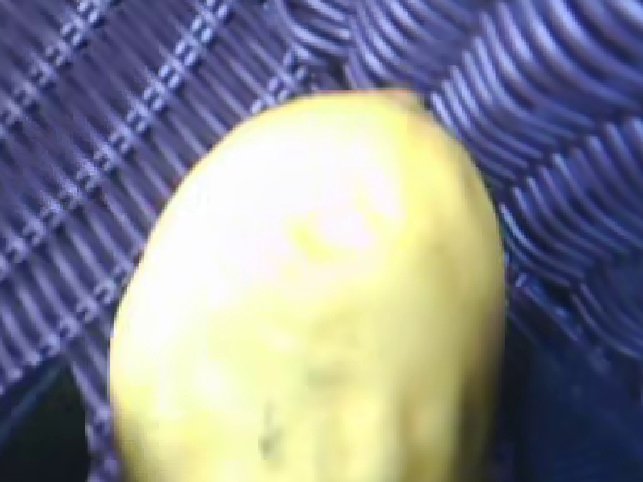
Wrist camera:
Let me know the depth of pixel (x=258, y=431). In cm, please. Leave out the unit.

9.4

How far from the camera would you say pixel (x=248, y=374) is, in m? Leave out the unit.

0.095

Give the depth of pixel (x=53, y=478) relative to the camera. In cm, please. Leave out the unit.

10.7

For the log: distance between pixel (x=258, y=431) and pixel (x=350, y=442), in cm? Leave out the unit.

1.2

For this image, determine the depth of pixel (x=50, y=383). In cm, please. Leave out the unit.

10.8

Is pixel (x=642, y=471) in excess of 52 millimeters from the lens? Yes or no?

Yes

